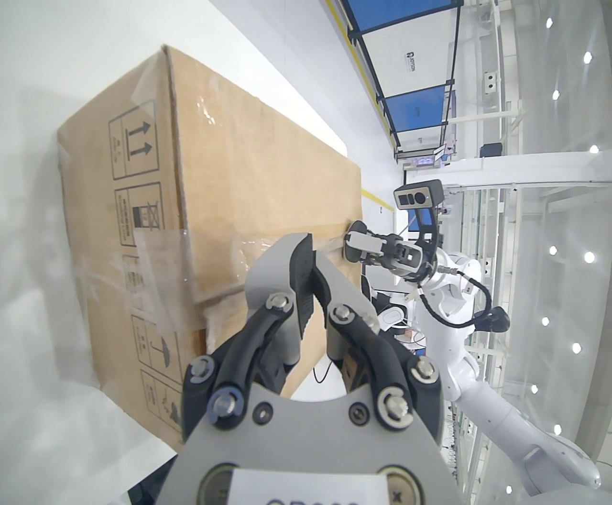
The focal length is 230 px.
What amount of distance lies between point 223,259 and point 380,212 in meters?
4.39

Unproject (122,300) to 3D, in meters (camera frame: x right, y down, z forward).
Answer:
(-0.122, 0.031, 0.142)

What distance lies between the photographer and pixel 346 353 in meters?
0.08

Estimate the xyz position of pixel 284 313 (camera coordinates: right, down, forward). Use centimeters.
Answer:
(-1.0, 2.4, 8.8)

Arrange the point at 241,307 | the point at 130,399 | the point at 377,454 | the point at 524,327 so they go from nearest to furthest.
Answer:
the point at 377,454, the point at 241,307, the point at 130,399, the point at 524,327

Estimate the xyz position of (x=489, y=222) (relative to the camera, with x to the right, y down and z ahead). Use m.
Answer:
(4.115, -0.715, 5.161)

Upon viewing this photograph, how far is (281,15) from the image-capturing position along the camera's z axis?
1363mm

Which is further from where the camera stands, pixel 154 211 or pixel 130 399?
pixel 130 399

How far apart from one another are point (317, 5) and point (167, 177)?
260.2 cm

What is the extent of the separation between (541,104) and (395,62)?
3.51 metres

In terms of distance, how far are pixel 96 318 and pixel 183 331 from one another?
0.12 meters

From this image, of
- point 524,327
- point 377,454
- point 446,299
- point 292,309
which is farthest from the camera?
point 524,327

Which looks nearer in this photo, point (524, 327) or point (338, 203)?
point (338, 203)

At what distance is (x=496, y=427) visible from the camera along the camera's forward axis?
45.9cm

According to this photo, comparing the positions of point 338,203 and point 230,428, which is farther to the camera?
point 338,203

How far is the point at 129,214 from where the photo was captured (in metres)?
0.12

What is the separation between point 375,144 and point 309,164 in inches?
156.16

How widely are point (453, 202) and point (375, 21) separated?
189.70 inches

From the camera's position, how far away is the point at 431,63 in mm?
2775

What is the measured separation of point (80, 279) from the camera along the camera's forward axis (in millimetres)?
177

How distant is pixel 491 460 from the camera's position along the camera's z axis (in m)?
3.86

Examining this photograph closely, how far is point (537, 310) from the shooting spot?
463.2cm

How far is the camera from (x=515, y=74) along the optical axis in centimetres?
399.3
